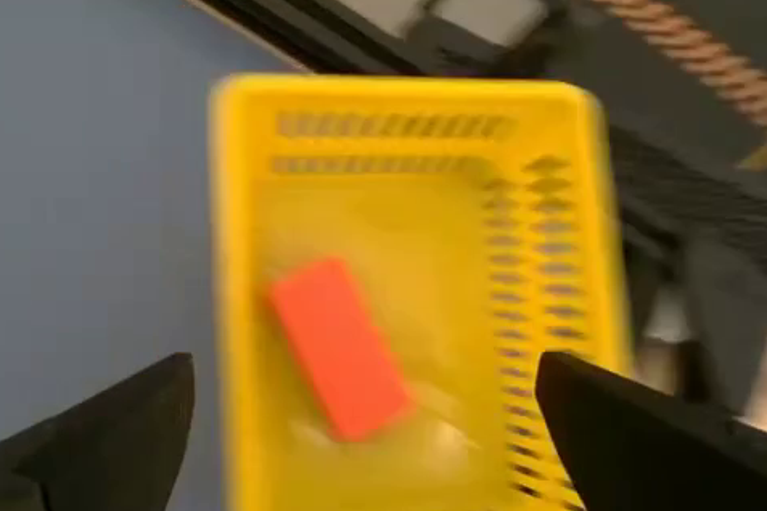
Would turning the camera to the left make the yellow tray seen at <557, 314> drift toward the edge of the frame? Yes
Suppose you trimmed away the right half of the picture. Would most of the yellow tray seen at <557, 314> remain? No
